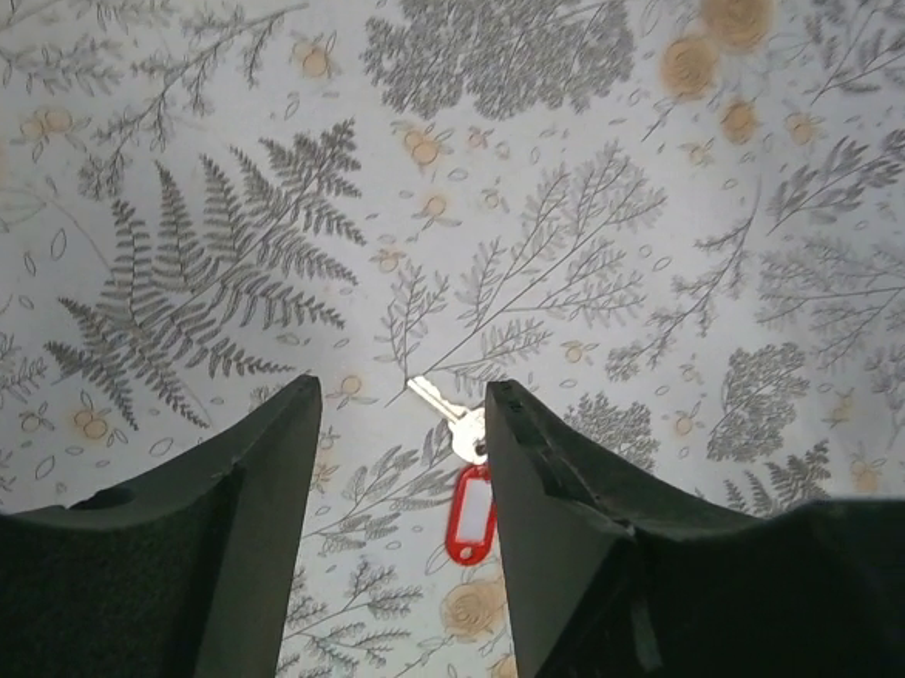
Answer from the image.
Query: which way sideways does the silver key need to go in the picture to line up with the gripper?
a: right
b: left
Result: b
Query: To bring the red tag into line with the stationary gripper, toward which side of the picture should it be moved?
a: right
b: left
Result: b
